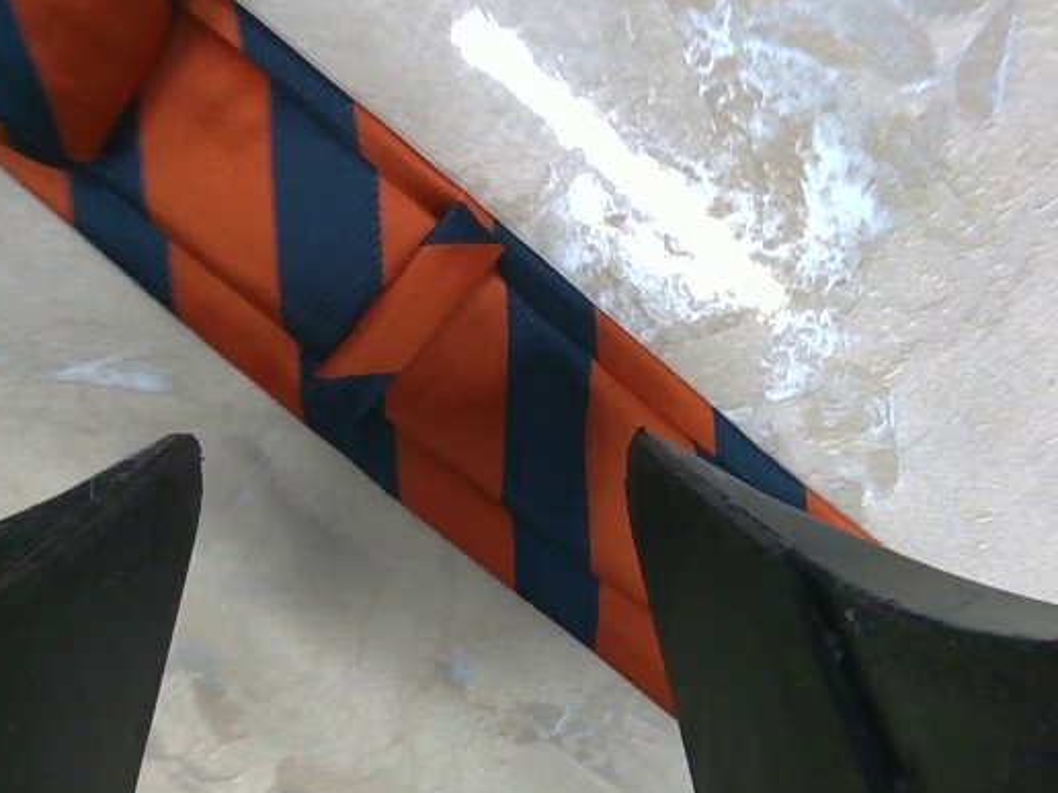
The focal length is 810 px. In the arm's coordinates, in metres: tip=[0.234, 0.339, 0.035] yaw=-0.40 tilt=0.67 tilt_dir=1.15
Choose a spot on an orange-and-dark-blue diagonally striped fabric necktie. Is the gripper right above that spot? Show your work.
Orange-and-dark-blue diagonally striped fabric necktie: at (253, 197)
Where the gripper would land: (409, 427)
Error right in the picture ≈ -0.030 m
Error up in the picture ≈ 0.046 m
Picture right, in the arm's axes = (cos(yaw), sin(yaw)) = (cos(-0.40), sin(-0.40)) = (0.921, -0.389)
Picture up, in the arm's axes = (-sin(yaw), cos(yaw)) = (0.389, 0.921)
Move = error right × picture right + error up × picture up = -0.030 × (0.921, -0.389) + 0.046 × (0.389, 0.921) = (-0.010, 0.054) m
Target = tip + move = (0.234, 0.339) + (-0.010, 0.054) = (0.224, 0.393) m
Length of the move = √((-0.010)² + 0.054²) = 0.055 m
Lined up (within 0.02 m)? 0.055 ≥ 0.02, so no
